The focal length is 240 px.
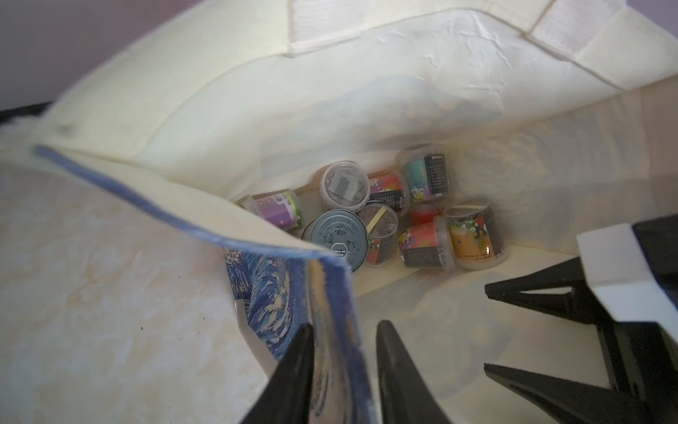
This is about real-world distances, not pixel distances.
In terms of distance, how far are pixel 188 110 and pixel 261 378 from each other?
0.31 meters

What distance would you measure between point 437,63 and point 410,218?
0.776 ft

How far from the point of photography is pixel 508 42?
14.4cm

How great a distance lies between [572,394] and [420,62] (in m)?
0.21

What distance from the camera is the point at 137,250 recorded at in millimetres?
289

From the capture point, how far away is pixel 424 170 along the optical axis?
0.35 m

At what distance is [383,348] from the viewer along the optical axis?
0.266 ft

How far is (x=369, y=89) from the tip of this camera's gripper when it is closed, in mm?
153

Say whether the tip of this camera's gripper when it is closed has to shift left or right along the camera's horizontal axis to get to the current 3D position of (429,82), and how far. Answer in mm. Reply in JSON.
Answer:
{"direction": "right", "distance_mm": 69}

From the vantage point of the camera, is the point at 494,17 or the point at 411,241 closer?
the point at 494,17

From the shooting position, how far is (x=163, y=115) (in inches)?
3.40

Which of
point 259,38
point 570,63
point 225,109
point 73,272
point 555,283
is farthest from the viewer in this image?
point 73,272

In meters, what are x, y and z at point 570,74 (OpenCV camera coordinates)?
(0.158, -0.083, 0.161)

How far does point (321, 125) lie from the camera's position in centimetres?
20.4

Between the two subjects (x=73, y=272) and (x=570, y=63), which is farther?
(x=73, y=272)

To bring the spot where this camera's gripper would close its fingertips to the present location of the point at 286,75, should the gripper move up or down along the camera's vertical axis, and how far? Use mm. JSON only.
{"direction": "up", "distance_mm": 110}

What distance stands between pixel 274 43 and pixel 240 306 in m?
0.29

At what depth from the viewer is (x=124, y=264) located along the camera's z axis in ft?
0.92

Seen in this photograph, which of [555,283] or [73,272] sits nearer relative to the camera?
[555,283]

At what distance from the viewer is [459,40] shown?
0.481ft

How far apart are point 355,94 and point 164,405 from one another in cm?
36.1

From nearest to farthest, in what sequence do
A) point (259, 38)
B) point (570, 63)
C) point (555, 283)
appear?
point (259, 38) < point (570, 63) < point (555, 283)

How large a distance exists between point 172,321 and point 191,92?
293 mm

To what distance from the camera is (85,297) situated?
264 mm

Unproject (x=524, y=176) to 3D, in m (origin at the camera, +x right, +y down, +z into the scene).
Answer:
(0.232, -0.032, 0.298)

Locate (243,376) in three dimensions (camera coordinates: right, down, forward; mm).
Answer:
(-118, 197, 287)

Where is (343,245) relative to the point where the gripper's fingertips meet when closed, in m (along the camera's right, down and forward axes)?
(0.003, -0.005, 0.189)
